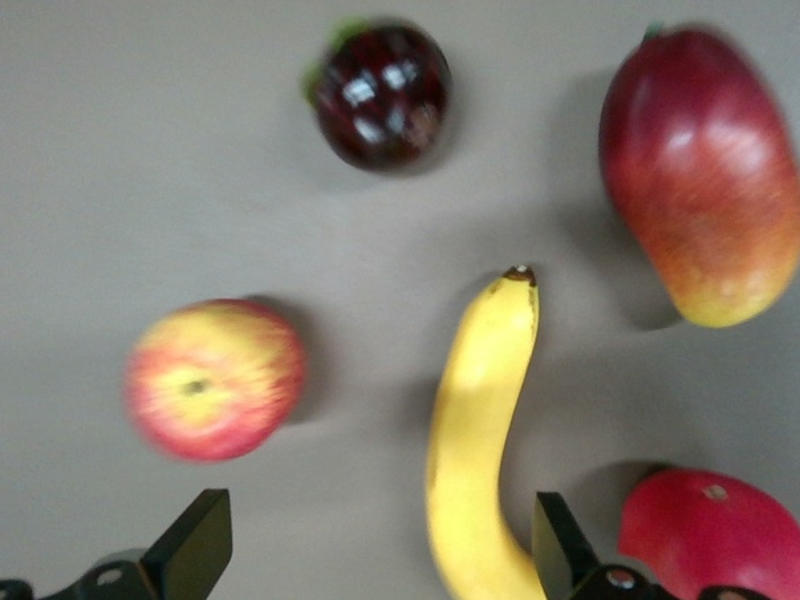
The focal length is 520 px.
> Point to a banana.
(483, 453)
> does the tool need to go right to center on the mango at (702, 174)
Yes.
> Estimate the left/right move needed to align the gripper with the apple at (215, 378). Answer in inches. Roughly is fine.
3 inches left.
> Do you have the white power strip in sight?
No.
> Is the dark fruit at (382, 76) higher or lower than the gripper's aim point in the wrist camera, and by what distance? Answer in inches. Roughly is fine.
6 inches up.
